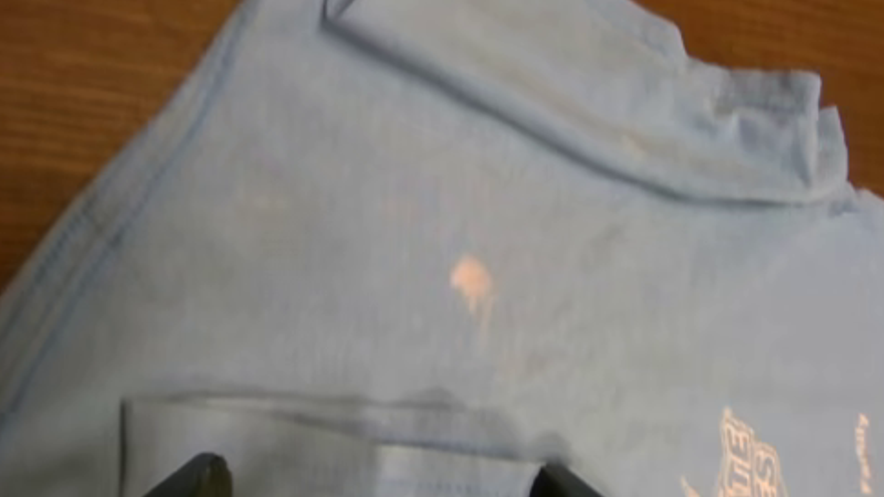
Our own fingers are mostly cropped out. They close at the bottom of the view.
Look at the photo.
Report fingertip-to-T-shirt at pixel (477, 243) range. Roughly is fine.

The distance separating the T-shirt from the fingertips is 103 mm.

